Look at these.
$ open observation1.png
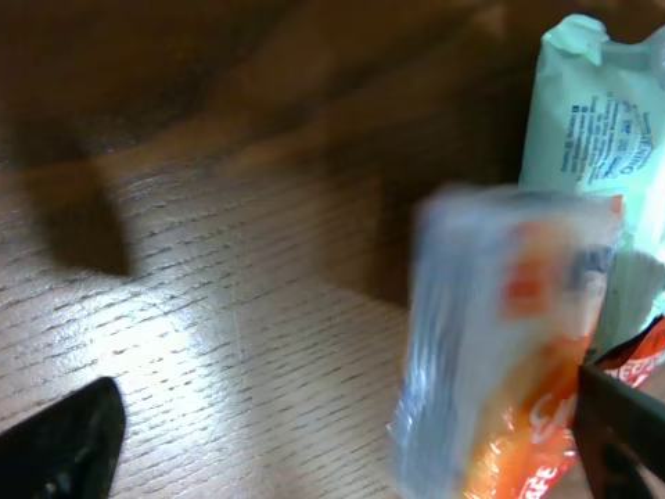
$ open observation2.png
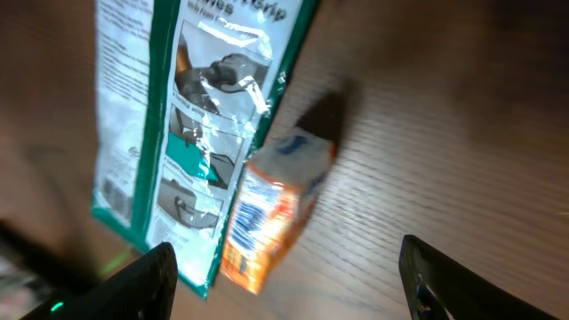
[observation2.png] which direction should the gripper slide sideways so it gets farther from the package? Right
